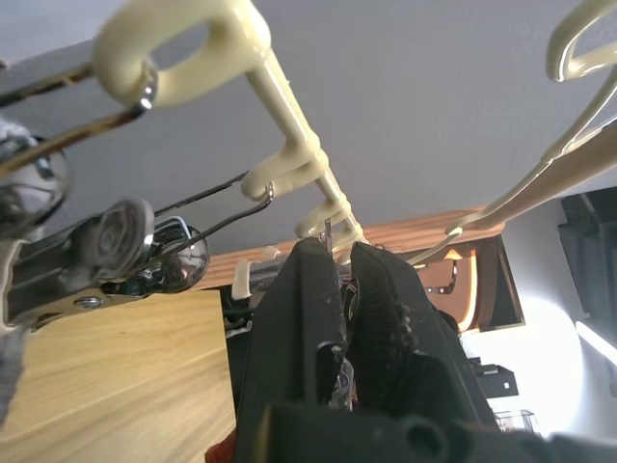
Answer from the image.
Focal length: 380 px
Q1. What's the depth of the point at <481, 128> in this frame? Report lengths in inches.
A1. 16.2 in

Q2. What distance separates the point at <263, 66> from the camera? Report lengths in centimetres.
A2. 7.8 cm

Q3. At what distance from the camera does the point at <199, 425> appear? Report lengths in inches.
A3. 17.7 in

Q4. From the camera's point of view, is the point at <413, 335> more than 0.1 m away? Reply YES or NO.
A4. NO

